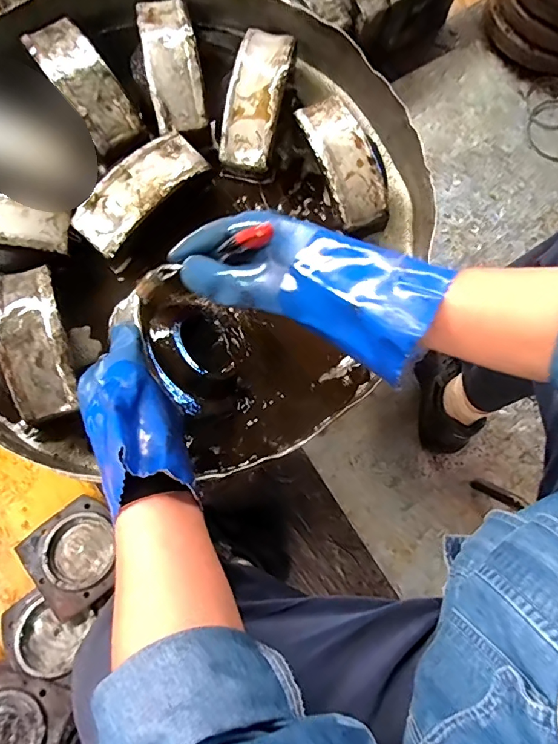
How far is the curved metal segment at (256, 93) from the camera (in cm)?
53.8
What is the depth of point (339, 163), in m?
0.51
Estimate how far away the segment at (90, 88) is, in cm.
51.9
